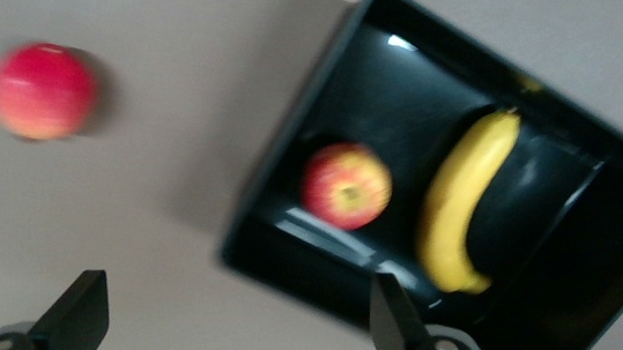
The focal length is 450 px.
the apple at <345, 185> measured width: 73 millimeters
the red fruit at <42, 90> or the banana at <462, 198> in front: The red fruit
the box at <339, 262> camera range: 467 millimeters
